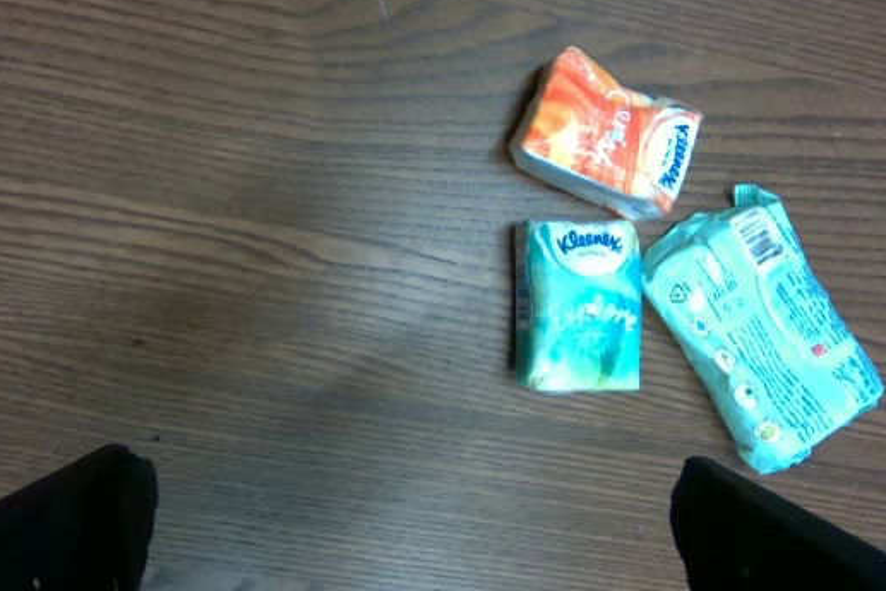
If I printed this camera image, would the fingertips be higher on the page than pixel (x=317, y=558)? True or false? True
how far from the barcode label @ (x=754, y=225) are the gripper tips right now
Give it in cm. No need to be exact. approx 23 centimeters
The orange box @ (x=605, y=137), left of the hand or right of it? Right!
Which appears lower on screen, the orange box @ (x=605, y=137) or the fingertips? The fingertips
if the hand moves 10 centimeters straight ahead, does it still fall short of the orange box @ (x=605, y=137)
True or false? true
